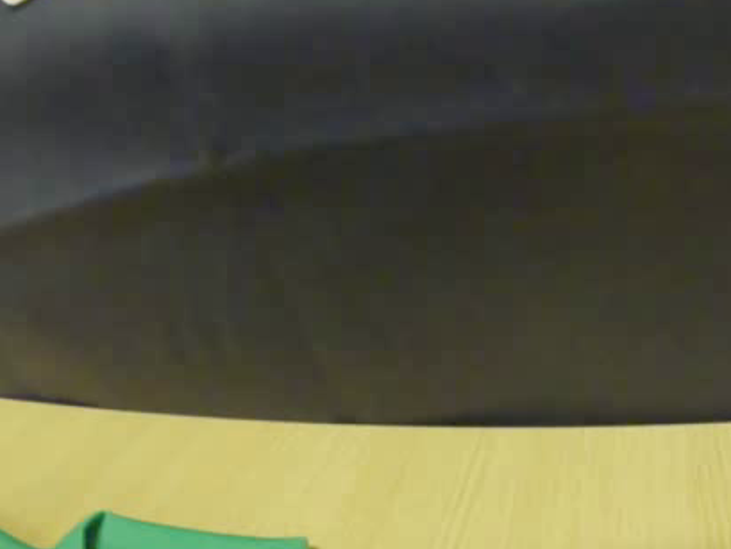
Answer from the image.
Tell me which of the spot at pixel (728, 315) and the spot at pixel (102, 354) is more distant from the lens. the spot at pixel (102, 354)
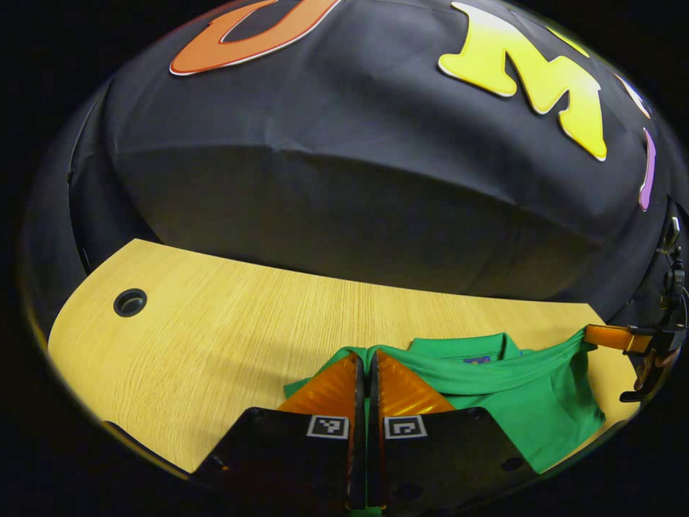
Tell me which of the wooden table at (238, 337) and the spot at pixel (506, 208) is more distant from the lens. the spot at pixel (506, 208)
